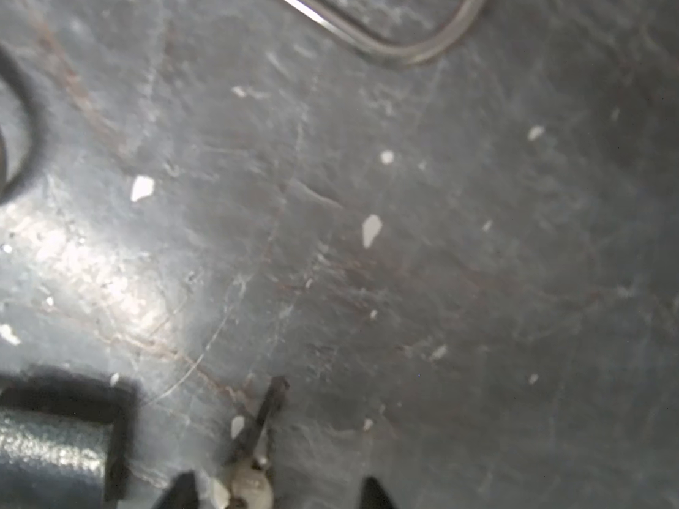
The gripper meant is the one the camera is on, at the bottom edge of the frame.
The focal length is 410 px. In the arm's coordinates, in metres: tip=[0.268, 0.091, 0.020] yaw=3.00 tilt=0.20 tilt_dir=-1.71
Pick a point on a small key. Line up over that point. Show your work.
Small key: pixel (255, 451)
Where the gripper would land: (273, 454)
Gap right in the image: about -0.004 m
Gap up in the image: about 0.001 m
Image right, in the arm's axes = (cos(yaw), sin(yaw)) = (cos(3.00), sin(3.00)) = (-0.990, 0.141)
Image up, in the arm's axes = (-sin(yaw), cos(yaw)) = (-0.141, -0.990)
Move = gap right * image right + gap up * image up = -0.004 * (-0.990, 0.141) + 0.001 * (-0.141, -0.990) = (0.004, -0.002) m
Target = tip + move = (0.268, 0.091) + (0.004, -0.002) = (0.272, 0.089) m
Distance to move = sqrt(0.004^2 + (-0.002)^2) = 0.004 m
Lined up to begin with (within 0.02 m)? 0.004 < 0.02, so yes
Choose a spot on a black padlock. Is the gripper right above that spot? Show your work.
Black padlock: pixel (50, 459)
Where the gripper would land: (273, 454)
Gap right in the image: about -0.051 m
Gap up in the image: about 0.007 m
Image right, in the arm's axes = (cos(yaw), sin(yaw)) = (cos(3.00), sin(3.00)) = (-0.990, 0.141)
Image up, in the arm's axes = (-sin(yaw), cos(yaw)) = (-0.141, -0.990)
Move = gap right * image right + gap up * image up = -0.051 * (-0.990, 0.141) + 0.007 * (-0.141, -0.990) = (0.050, -0.014) m
Target = tip + move = (0.268, 0.091) + (0.050, -0.014) = (0.318, 0.077) m
Distance to move = sqrt(0.050^2 + (-0.014)^2) = 0.052 m
Lined up (within 0.02 m)? 0.052 >= 0.02, so no
